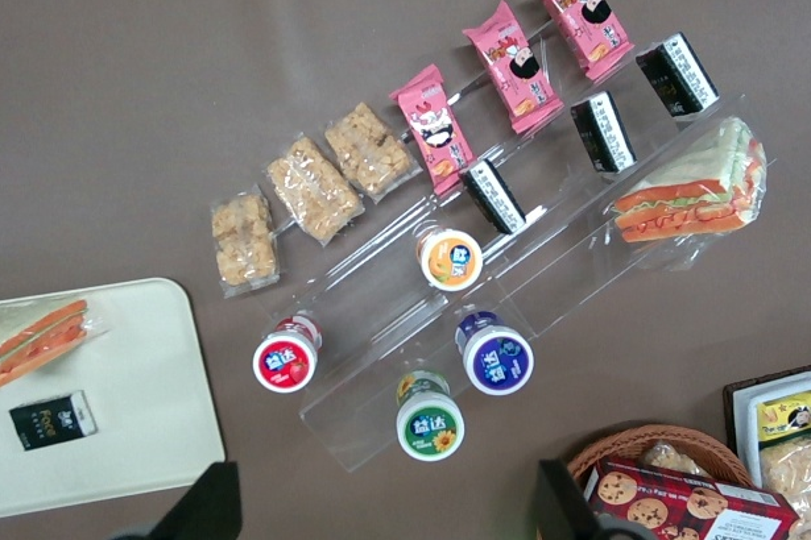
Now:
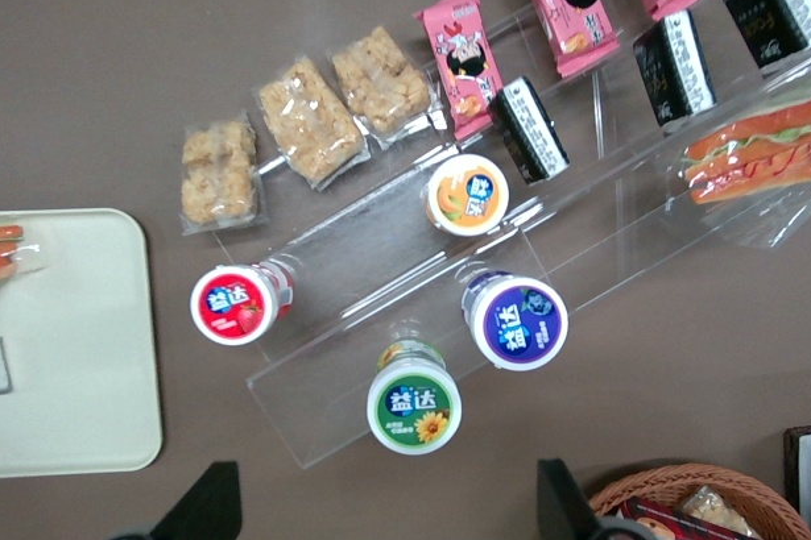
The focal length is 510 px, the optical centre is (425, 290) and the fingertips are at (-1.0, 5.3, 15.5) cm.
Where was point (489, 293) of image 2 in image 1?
[475, 344]
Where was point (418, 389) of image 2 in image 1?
[432, 416]
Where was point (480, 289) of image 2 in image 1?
[468, 334]
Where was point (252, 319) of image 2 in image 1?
[300, 372]
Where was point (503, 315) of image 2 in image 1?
[486, 359]
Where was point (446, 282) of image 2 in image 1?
[441, 322]
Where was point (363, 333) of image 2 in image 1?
[382, 369]
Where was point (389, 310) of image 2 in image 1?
[401, 348]
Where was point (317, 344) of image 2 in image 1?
[348, 381]
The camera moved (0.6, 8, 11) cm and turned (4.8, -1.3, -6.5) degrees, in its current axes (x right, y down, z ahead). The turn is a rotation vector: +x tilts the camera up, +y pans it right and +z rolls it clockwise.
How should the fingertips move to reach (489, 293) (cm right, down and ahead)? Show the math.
In image 1: (475, 344)
Lens distortion: small
Corrected for the turn = (475, 344) rotated by (-4.8, 1.3, 6.5) degrees = (478, 394)
Parallax in y = 394 - 293 = 101 px
Pixels from centre = 394 - 290 = 104 px
Depth = (focal length * move down - pixels from centre * move ahead) / parallax = (510 * 8 - 104 * 11) / 101 = (4080 - 1144) / 101 = 2936 / 101 = 29.1 cm
Right of the camera = (x - centre x) * depth / focal length = (489 - 425) * 29.1 / 510 = 3.7 cm
Down from the camera = (y - centre y) * depth / focal length = (293 - 290) * 29.1 / 510 = 0.2 cm
Offset = (right, down, depth) - fingertips = (3.7, 0.2, 29.1) - (-1.0, 5.3, 15.5) = (4.7, -5.1, 13.6) cm
Is that point where the fingertips would close? no
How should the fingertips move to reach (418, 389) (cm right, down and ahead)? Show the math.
In image 1: (432, 416)
Lens distortion: small
Corrected for the turn = (432, 416) rotated by (-4.8, 1.3, 6.5) degrees = (427, 463)
Parallax in y = 463 - 389 = 74 px
Pixels from centre = 463 - 290 = 173 px
Depth = (focal length * move down - pixels from centre * move ahead) / parallax = (510 * 8 - 173 * 11) / 74 = (4080 - 1903) / 74 = 2177 / 74 = 29.4 cm
Right of the camera = (x - centre x) * depth / focal length = (418 - 425) * 29.4 / 510 = -0.4 cm
Down from the camera = (y - centre y) * depth / focal length = (389 - 290) * 29.4 / 510 = 5.7 cm
Offset = (right, down, depth) - fingertips = (-0.4, 5.7, 29.4) - (-1.0, 5.3, 15.5) = (0.6, 0.4, 13.9) cm
Is that point where the fingertips would close? no
